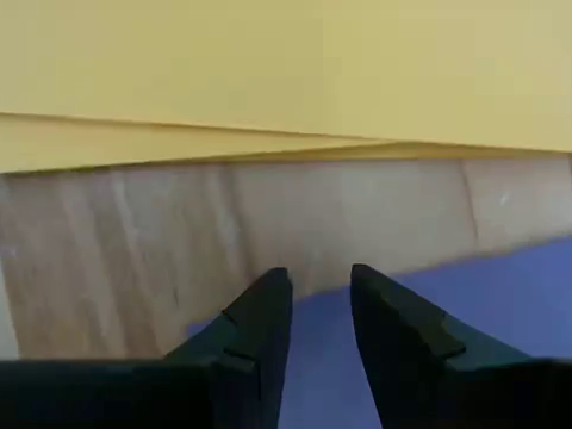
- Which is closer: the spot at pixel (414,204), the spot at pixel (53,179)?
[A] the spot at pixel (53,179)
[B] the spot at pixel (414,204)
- [A] the spot at pixel (53,179)
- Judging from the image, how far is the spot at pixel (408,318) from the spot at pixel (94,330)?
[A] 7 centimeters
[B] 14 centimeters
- [A] 7 centimeters
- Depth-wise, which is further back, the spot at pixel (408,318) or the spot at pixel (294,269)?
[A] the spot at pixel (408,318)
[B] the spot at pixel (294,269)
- [B] the spot at pixel (294,269)
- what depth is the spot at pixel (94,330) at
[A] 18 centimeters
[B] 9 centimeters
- [B] 9 centimeters
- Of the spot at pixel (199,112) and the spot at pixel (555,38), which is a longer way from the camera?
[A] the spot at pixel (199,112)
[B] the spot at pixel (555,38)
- [B] the spot at pixel (555,38)
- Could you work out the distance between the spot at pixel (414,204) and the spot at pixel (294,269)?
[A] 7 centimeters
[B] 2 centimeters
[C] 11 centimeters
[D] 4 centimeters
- [D] 4 centimeters
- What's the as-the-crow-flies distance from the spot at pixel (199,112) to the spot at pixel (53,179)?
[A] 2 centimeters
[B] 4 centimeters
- [B] 4 centimeters
